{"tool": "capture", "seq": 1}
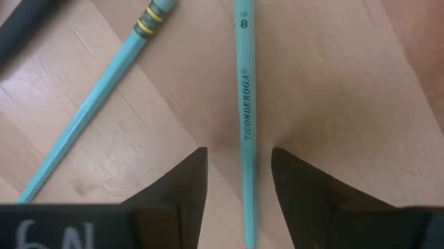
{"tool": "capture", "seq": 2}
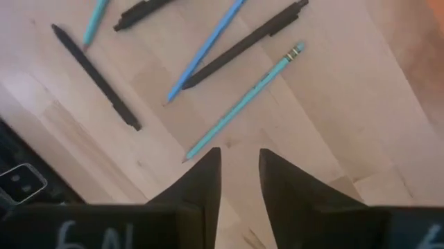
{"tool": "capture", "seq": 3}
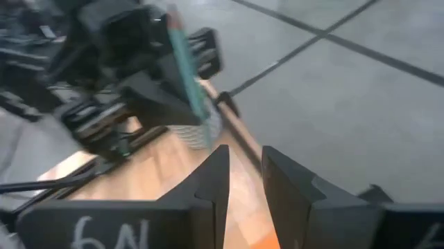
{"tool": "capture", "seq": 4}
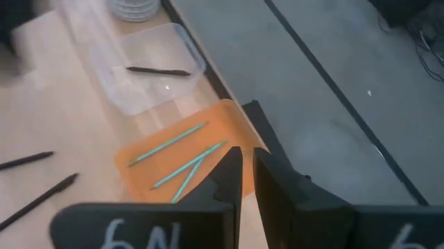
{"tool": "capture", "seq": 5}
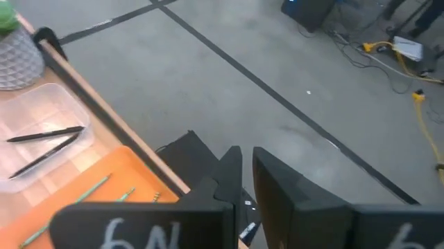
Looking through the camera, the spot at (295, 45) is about 2244mm away.
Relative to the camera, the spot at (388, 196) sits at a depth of 1560mm.
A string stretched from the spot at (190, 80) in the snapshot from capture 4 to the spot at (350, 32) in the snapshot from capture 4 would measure 2055mm.
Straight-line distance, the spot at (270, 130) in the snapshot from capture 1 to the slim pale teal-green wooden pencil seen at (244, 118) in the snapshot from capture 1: 13mm.
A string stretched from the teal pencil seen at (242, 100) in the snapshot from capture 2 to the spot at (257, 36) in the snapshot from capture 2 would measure 65mm.
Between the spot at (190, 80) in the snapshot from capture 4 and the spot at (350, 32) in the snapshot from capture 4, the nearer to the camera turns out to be the spot at (190, 80) in the snapshot from capture 4.
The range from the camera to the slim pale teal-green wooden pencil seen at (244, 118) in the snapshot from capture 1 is 100mm.
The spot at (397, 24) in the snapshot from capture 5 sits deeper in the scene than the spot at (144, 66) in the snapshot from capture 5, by 1026mm.
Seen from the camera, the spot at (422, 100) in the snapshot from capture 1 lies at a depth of 83mm.
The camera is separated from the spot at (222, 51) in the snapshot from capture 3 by 2551mm.
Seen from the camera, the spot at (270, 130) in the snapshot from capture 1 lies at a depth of 101mm.
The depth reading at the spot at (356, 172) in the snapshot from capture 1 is 100mm.
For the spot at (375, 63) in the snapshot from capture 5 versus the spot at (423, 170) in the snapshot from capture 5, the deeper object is the spot at (375, 63) in the snapshot from capture 5.
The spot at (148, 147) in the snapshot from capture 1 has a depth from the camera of 119mm.
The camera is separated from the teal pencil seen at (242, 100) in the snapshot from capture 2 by 240mm.
